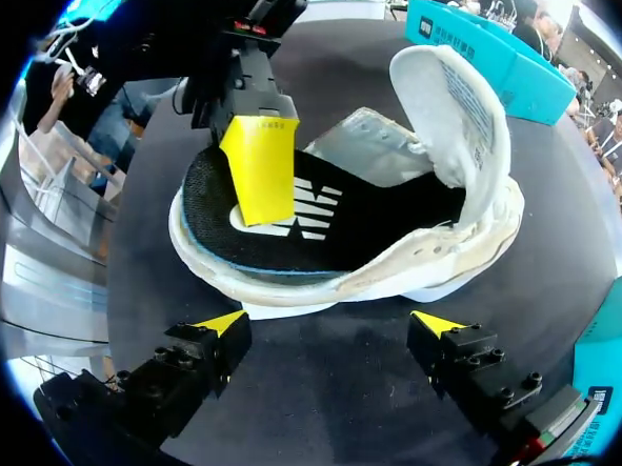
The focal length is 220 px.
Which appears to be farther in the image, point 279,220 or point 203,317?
point 203,317

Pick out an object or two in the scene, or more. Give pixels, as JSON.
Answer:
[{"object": "black insole", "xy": [346, 223]}, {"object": "shoe", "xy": [473, 134]}]

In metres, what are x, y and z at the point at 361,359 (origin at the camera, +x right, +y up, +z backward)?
(0.040, -0.106, -0.160)

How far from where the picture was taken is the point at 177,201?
101 millimetres

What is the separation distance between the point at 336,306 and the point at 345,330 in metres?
0.023

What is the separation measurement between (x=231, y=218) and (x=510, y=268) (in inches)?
10.38

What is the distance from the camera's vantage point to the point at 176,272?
20.9 centimetres

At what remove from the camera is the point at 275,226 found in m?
0.093

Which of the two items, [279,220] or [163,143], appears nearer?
[279,220]

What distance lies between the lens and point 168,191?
0.252m

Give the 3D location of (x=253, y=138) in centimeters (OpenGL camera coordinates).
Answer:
(-2.0, 3.2, -7.0)

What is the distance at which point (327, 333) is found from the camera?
0.565 ft

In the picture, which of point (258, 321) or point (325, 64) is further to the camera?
point (325, 64)

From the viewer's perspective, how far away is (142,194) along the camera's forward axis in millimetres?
262

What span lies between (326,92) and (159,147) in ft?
0.963

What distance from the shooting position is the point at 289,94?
294 millimetres

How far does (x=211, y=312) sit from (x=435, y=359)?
19.2 cm

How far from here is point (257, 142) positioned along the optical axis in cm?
7.1
